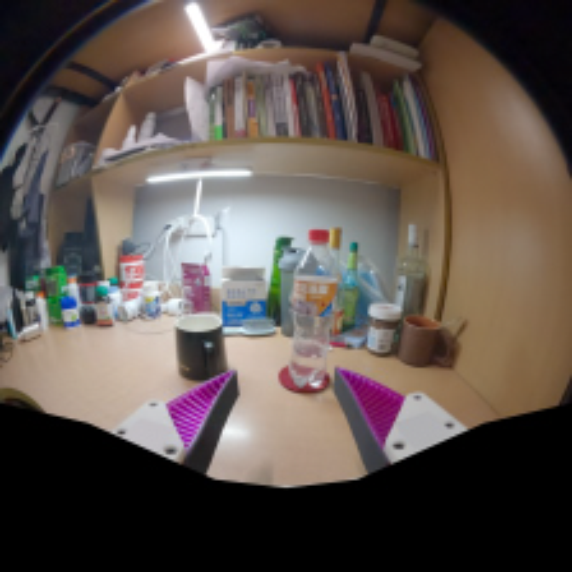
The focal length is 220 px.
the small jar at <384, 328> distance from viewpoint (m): 0.47
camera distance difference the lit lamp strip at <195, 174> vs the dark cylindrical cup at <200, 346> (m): 0.17
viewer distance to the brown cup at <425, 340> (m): 0.40
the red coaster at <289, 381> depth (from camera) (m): 0.37
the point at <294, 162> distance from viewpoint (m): 0.54
